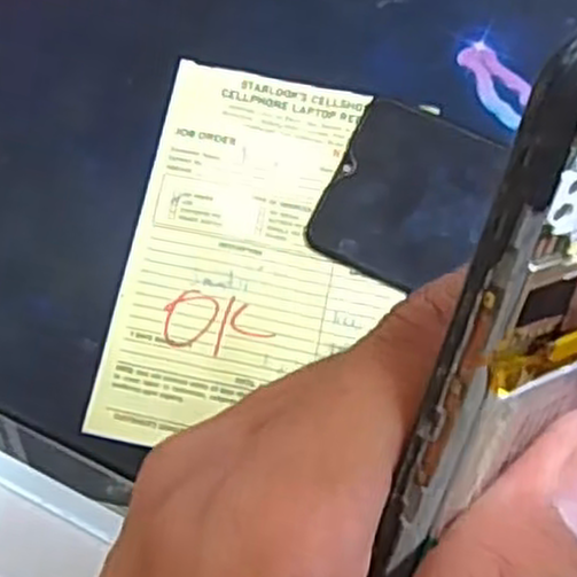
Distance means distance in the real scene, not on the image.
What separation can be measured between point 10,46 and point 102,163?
69mm

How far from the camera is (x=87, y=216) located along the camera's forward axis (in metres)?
0.334

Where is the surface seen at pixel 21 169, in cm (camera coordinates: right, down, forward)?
(-10.6, -4.7, 33.8)

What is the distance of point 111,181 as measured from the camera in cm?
33.8

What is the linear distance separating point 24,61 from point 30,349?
0.123 meters

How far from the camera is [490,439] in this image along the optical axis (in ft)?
0.414

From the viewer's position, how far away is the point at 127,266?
13.01 inches

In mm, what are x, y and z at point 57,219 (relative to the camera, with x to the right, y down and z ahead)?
(-90, -27, 333)

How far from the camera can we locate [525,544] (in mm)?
128

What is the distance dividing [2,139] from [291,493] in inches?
10.24

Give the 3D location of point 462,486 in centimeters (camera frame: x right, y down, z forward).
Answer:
(2.5, 2.9, 13.1)

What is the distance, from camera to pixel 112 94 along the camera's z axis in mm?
349

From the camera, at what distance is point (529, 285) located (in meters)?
0.112

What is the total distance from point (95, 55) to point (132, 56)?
0.015 meters

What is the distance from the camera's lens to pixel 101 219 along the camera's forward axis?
13.12 inches

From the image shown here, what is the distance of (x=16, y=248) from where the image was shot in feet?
1.083
